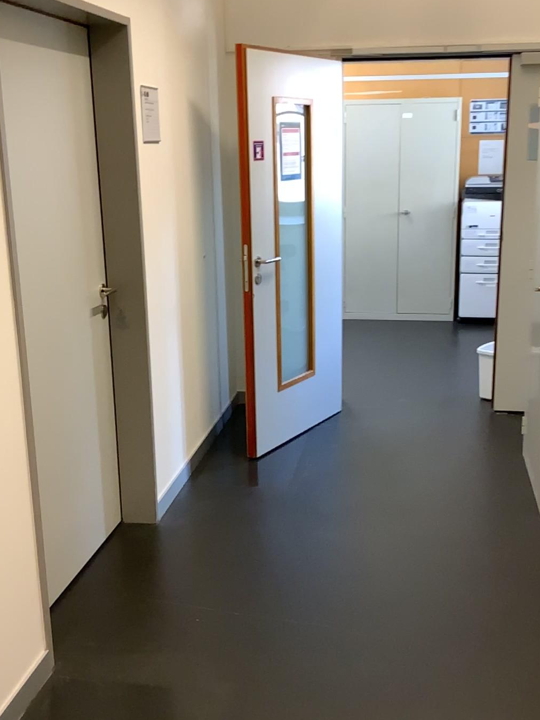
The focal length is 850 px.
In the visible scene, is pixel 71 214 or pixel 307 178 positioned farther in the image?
pixel 307 178

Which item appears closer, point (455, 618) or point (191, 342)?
point (455, 618)

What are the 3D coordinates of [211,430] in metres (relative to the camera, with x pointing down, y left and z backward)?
(0.39, 0.32, -4.79)

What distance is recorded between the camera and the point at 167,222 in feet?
12.4

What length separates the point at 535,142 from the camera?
445cm

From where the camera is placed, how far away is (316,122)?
14.8ft

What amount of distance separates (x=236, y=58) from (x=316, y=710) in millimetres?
3348

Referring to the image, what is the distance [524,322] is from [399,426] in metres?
0.90

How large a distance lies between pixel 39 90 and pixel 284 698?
6.74 feet

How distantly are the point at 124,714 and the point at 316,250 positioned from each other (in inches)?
112

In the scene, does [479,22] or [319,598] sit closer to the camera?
[319,598]

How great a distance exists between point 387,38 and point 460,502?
251 cm

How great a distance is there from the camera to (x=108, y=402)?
3501mm

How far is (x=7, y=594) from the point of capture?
2.42 meters

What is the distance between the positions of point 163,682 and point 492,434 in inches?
103

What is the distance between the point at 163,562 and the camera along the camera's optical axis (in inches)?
131

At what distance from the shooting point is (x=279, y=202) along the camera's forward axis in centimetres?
428

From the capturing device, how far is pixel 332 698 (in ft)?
8.18

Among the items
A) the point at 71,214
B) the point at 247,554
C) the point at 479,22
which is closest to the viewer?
the point at 71,214

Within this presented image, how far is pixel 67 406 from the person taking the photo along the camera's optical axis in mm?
3151

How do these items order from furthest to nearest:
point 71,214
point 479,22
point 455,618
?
point 479,22, point 71,214, point 455,618

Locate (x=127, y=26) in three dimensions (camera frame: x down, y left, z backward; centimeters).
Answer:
(-124, 53, -316)

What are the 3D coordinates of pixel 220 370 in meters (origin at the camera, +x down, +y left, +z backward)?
(0.06, 0.29, -4.88)
